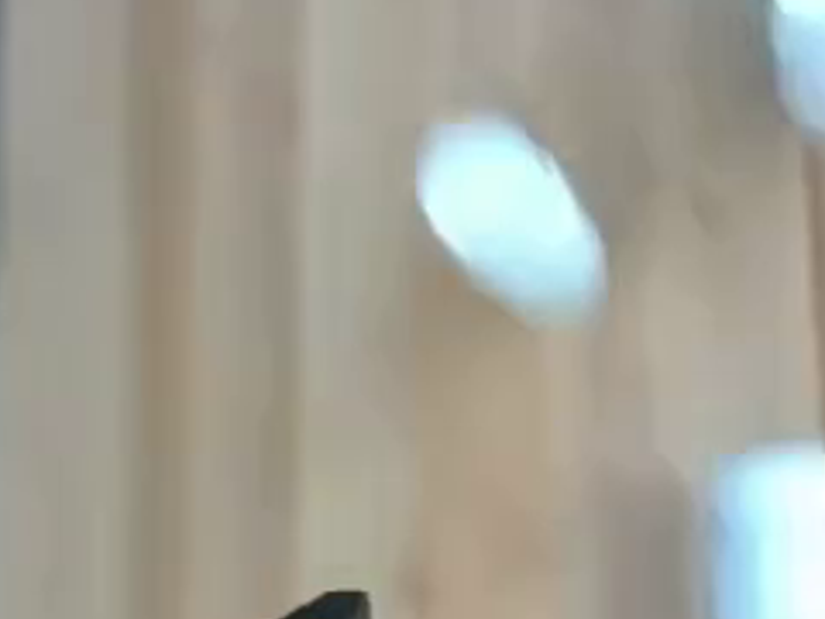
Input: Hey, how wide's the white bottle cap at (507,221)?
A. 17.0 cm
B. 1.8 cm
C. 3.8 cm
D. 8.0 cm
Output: C
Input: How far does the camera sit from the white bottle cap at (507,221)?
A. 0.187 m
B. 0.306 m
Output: B
